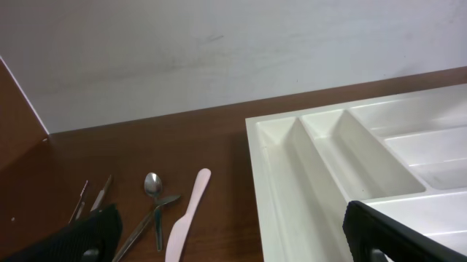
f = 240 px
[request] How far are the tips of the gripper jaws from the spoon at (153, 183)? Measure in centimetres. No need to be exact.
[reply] 30 centimetres.
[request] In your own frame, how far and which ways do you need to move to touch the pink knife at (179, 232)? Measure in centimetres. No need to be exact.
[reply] 7 centimetres left, 18 centimetres down and 14 centimetres forward.
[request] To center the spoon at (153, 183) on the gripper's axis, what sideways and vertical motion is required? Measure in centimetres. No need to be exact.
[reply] 13 centimetres left and 16 centimetres down.
